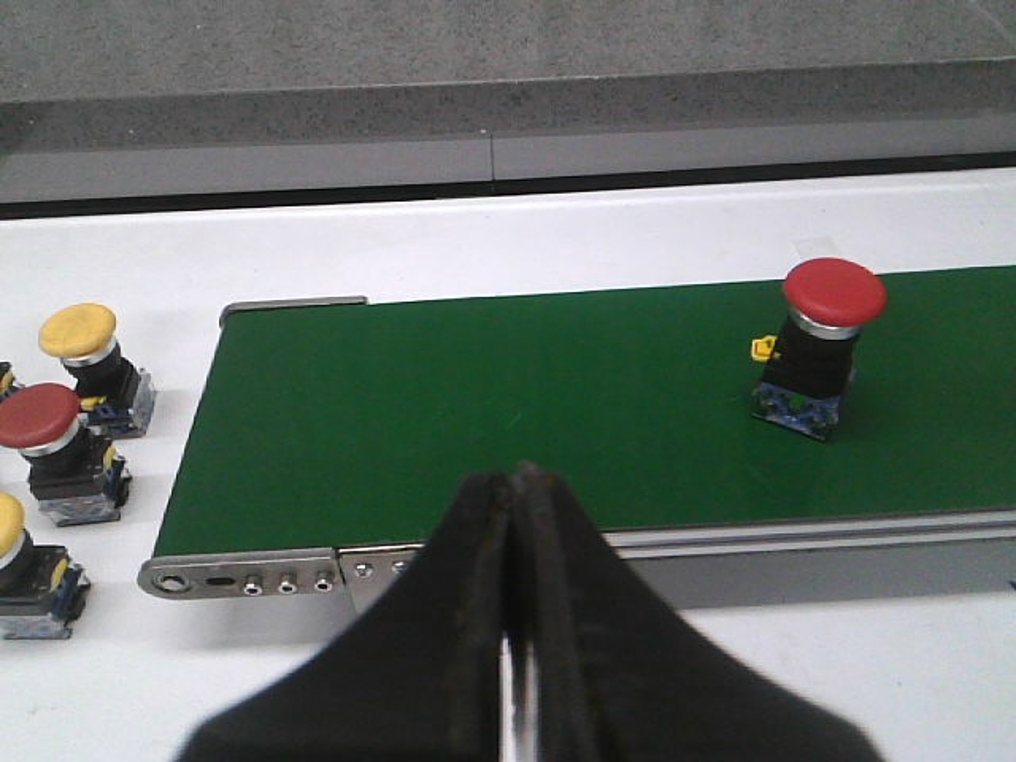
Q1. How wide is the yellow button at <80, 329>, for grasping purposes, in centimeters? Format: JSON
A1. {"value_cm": 3.6}

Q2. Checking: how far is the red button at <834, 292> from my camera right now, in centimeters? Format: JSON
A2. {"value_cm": 31.9}

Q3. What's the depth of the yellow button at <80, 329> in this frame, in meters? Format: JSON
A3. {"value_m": 0.406}

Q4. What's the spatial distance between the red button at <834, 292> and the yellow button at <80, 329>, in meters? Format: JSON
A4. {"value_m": 0.365}

